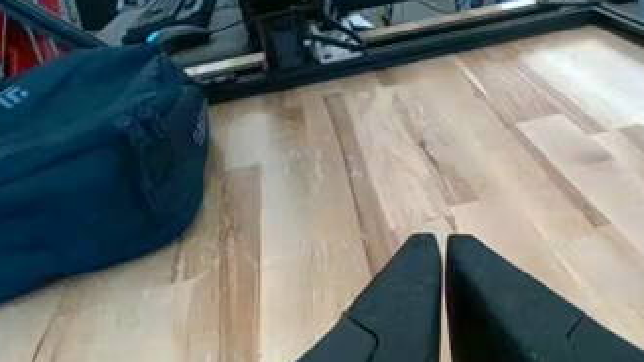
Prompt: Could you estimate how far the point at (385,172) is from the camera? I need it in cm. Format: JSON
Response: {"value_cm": 49.4}

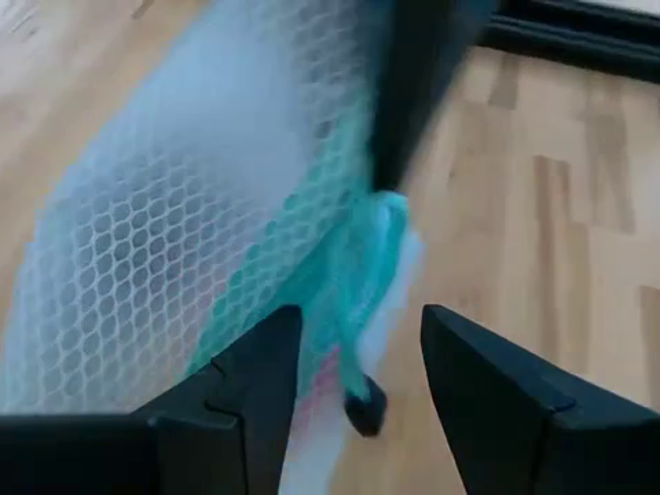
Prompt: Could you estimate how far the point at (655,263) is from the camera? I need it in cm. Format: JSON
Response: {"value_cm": 29.8}

